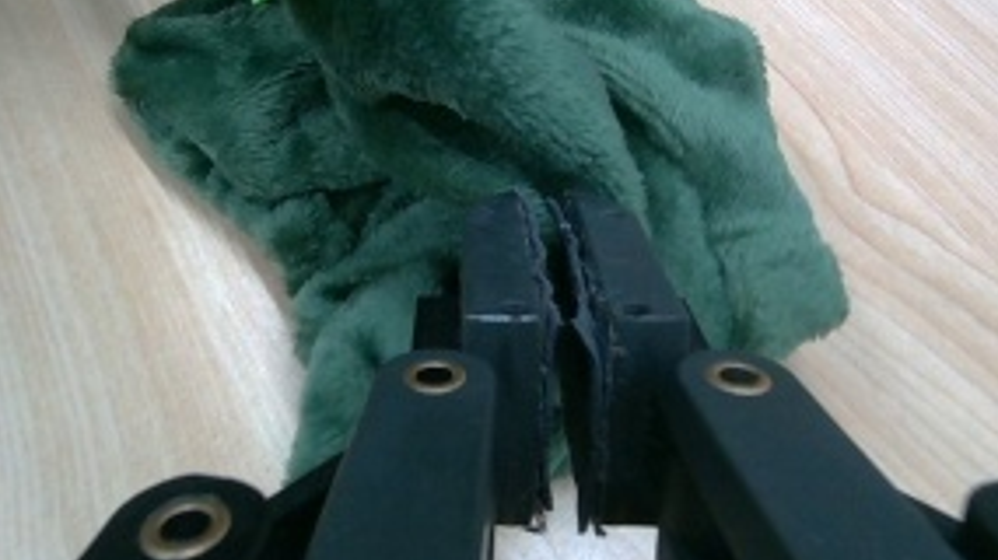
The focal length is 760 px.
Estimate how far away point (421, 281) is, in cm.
13.0
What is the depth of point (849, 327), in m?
0.183
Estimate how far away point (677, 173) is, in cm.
13.4
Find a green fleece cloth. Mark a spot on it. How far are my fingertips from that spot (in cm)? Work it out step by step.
Where the fingertips would meet: pixel (538, 250), depth ≈ 11.2 cm
Green fleece cloth: pixel (477, 57), depth ≈ 10.4 cm
Forward = object depth − fingertip depth = 10.4 − 11.2 = -0.8 cm
Right of the fingertips ≈ -0.9 cm
Down from the fingertips ≈ -2.7 cm
Total distance = √(forward² + right² + down²) = √((-0.8)² + (-0.9)² + (-2.7)²) = 3.0 cm
